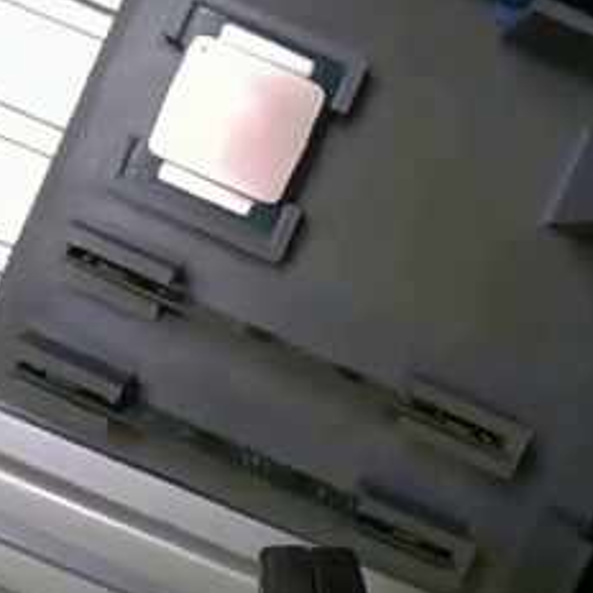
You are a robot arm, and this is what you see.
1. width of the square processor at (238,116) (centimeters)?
Something like 4.2 centimeters.
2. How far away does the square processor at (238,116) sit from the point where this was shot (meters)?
0.288 meters, roughly.
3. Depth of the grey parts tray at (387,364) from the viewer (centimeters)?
30.2 centimeters from the camera.
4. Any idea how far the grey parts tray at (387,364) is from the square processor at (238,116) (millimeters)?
Around 86 millimeters.
